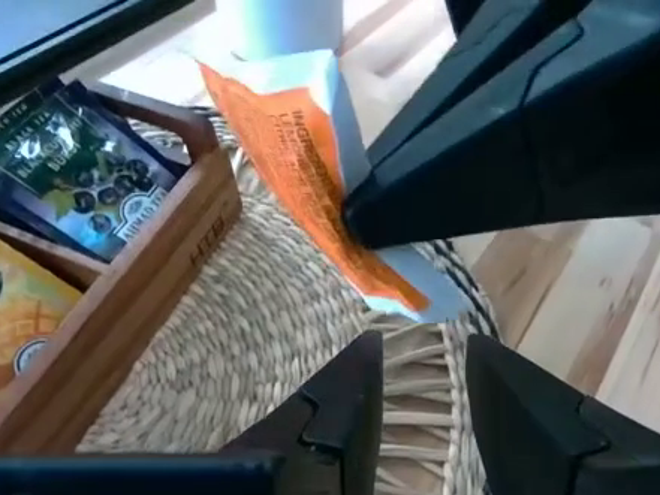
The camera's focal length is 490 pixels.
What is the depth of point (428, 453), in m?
0.216
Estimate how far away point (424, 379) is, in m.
0.235
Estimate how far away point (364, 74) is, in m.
0.361
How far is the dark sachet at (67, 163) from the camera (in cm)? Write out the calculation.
Actual size: about 6.3 cm
Opposite edges: (22, 221), (109, 112)
Size in pixels = sqrt((109 - 22)^2 + (221 - 112)^2) = 139 px
Distance from the camera = focal length * actual size / size in pixels = 490 * 6.3 / 139 = 22.2 cm
